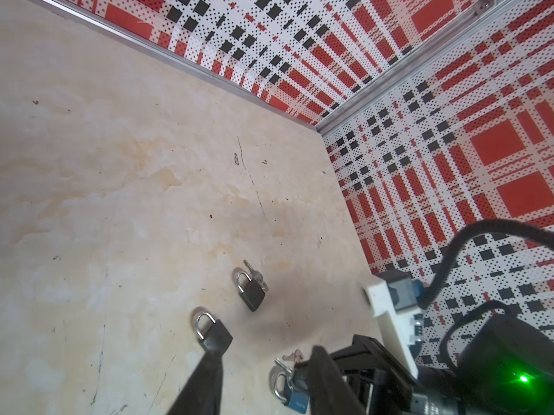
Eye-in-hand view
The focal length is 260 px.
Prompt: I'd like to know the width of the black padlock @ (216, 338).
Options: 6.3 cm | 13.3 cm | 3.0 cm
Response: 3.0 cm

